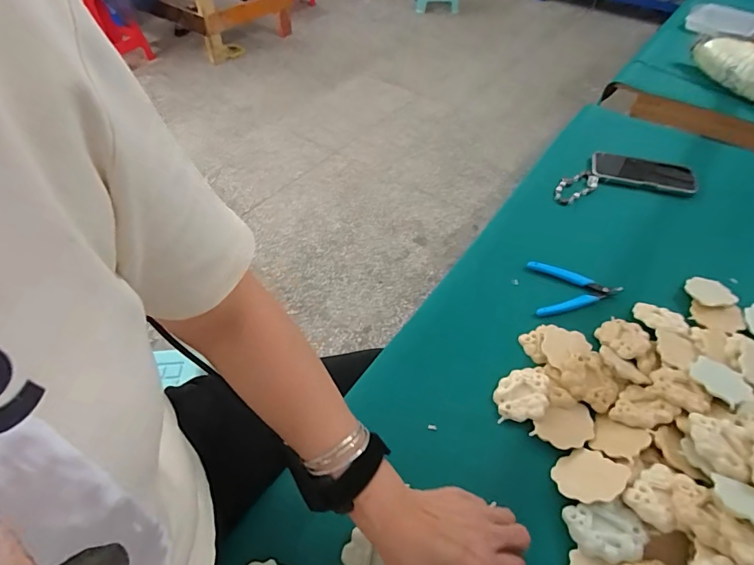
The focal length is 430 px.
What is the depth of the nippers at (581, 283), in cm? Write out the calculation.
Edge pixels: (537, 309), (616, 293)
True size ≈ 11.1 cm
Apparent size = sqrt((616 - 537)^2 + (309 - 293)^2) = 81 px
Distance from the camera = focal length * true size / apparent size = 430 * 11.1 / 81 = 58.9 cm
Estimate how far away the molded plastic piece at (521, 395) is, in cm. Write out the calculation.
Edge pixels: (492, 395), (548, 395)
True size ≈ 6.4 cm
Apparent size = 548 - 492 = 56 px
Distance from the camera = focal length * true size / apparent size = 430 * 6.4 / 56 = 49.1 cm
